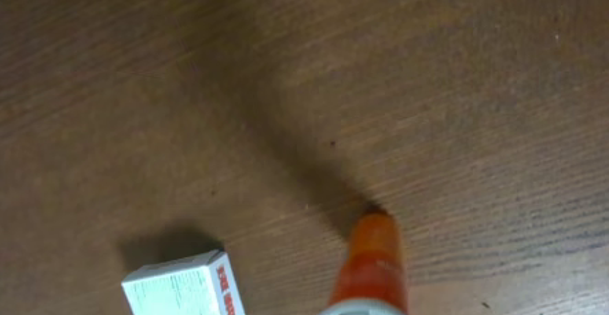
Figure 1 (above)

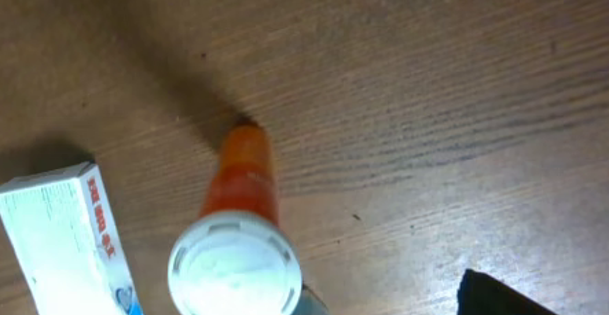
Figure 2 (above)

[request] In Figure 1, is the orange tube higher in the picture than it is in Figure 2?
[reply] No.
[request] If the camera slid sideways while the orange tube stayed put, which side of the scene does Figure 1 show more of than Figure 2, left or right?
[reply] Left.
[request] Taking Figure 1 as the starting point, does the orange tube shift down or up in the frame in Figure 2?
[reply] Up.
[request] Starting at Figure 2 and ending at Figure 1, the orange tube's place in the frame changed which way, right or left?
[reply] Right.
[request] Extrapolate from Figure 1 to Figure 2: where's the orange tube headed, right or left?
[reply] Left.
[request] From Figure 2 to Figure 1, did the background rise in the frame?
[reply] No.
